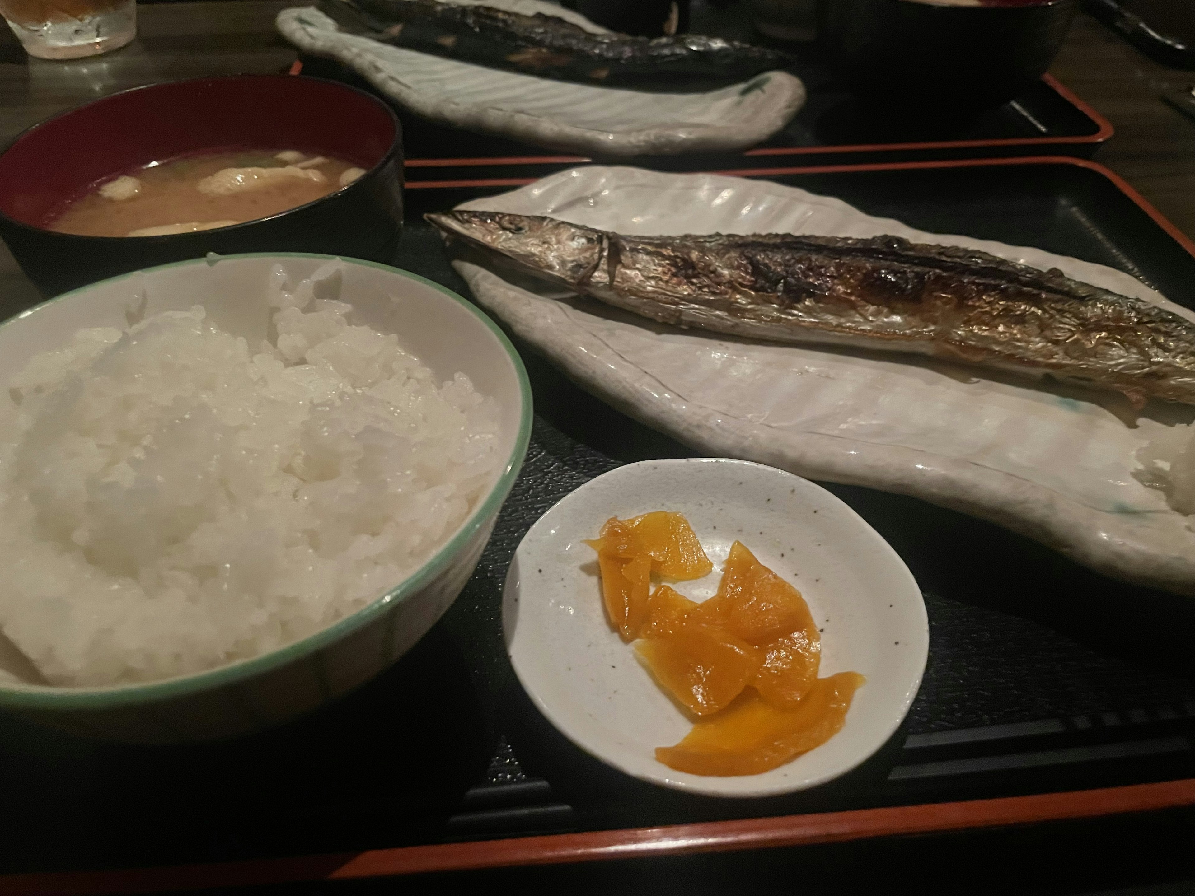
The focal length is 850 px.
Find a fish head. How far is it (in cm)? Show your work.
Location: (528, 241)
Edges: (425, 215), (600, 258)
Size in the image = √((600 - 425)² + (258 - 215)²) = 180 px
Real size ≈ 5.5 cm
Distance from the camera = focal length × real size / size in the image = 850 × 5.5 / 180 = 26.0 cm
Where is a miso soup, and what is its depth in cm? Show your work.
Location: (204, 193)
Edges: (49, 224), (362, 169)
Size in the image = √((362 - 49)² + (224 - 169)²) = 318 px
Real size ≈ 9.1 cm
Distance from the camera = focal length × real size / size in the image = 850 × 9.1 / 318 = 24.3 cm
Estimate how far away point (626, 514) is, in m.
0.200
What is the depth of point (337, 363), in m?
0.168
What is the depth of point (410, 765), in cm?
16.2
